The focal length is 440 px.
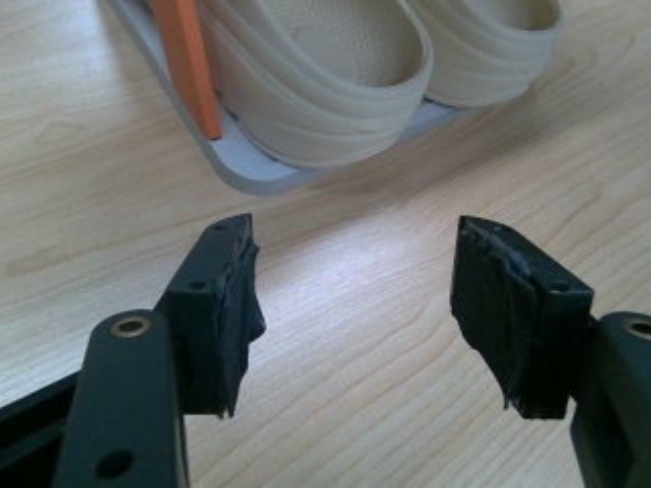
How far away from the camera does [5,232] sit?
6.67 inches

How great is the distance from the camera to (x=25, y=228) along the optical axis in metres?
0.172

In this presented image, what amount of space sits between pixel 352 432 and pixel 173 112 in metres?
0.170

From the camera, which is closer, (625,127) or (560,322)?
(560,322)

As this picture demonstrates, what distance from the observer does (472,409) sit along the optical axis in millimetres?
192

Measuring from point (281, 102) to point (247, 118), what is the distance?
0.026 meters

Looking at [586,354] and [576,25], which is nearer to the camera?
[586,354]

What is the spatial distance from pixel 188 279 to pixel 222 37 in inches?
5.80

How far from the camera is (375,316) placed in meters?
0.199

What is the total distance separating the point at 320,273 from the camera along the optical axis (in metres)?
0.201

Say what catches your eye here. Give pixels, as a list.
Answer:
- beige slippers (328, 70)

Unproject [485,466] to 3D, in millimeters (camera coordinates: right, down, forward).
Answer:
(65, 91, 182)

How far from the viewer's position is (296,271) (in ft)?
0.649

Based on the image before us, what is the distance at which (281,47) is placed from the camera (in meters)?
0.172

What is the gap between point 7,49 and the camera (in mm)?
208

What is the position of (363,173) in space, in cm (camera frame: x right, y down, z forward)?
(2.0, -3.7, 23.5)

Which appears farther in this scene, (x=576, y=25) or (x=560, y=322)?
(x=576, y=25)

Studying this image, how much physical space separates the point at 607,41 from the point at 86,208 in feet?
1.374
